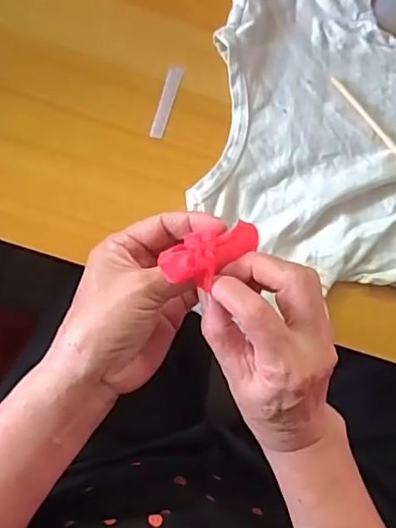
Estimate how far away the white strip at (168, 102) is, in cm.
42.5
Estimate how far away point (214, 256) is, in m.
0.312
